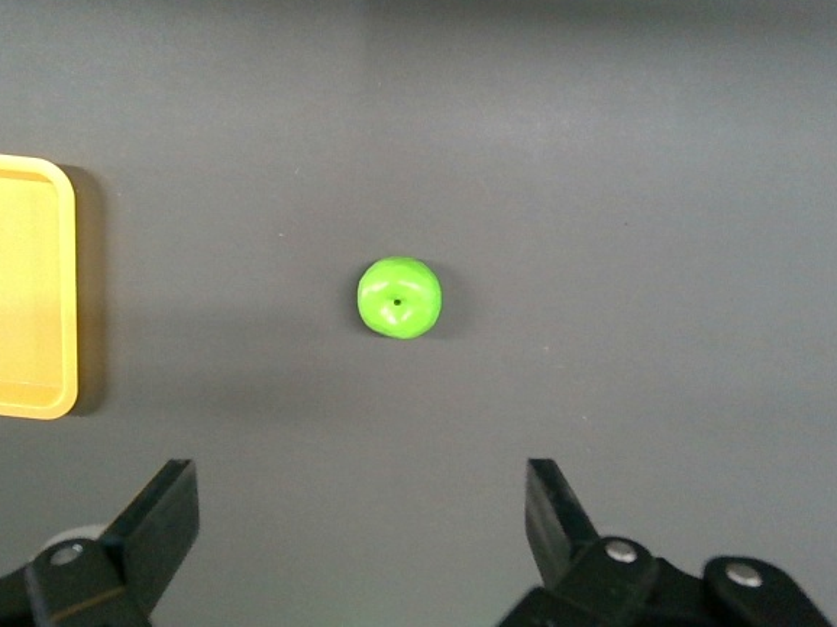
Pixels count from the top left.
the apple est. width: 73 millimeters
